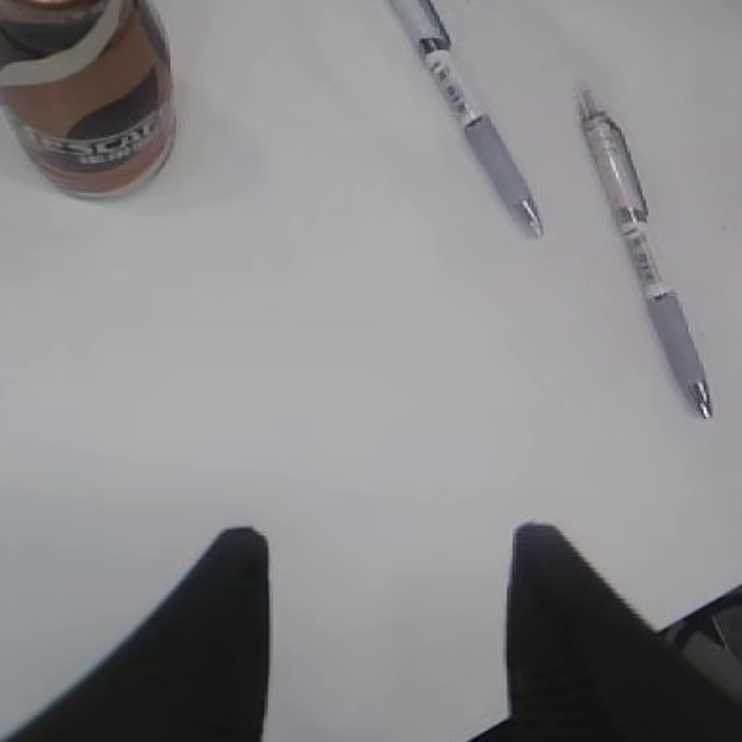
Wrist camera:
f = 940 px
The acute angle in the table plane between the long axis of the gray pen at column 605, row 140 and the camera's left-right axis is 70°.
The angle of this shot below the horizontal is 78°.
